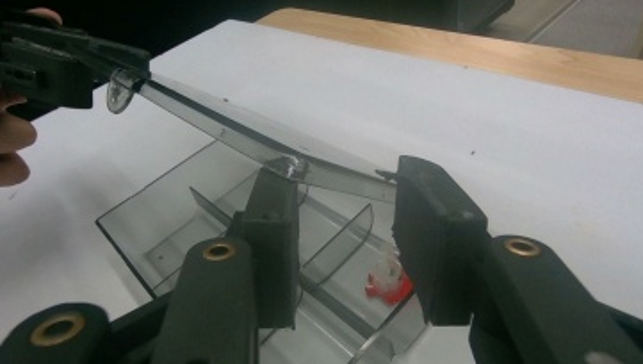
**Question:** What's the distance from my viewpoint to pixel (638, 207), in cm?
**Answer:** Looks like 21.9 centimeters.

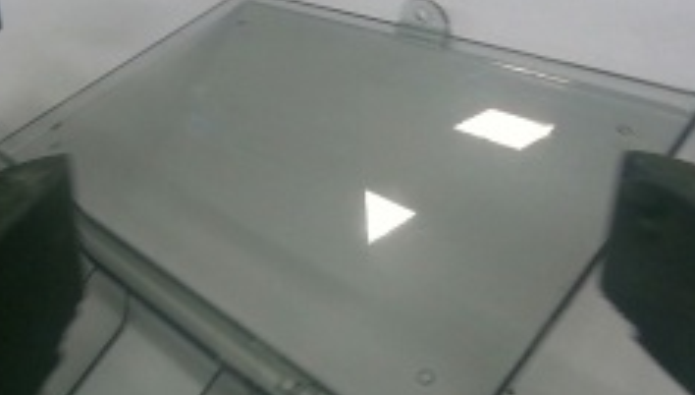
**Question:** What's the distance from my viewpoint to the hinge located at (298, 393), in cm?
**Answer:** Looks like 12.3 centimeters.

